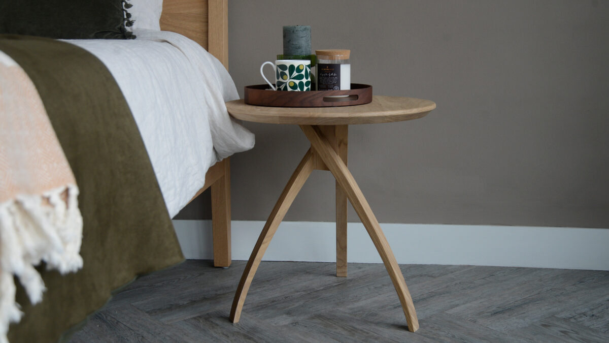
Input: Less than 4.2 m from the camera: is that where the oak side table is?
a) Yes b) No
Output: a
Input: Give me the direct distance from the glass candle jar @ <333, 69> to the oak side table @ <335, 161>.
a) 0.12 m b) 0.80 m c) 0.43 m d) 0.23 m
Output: d
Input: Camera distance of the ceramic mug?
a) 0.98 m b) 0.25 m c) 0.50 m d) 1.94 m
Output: d
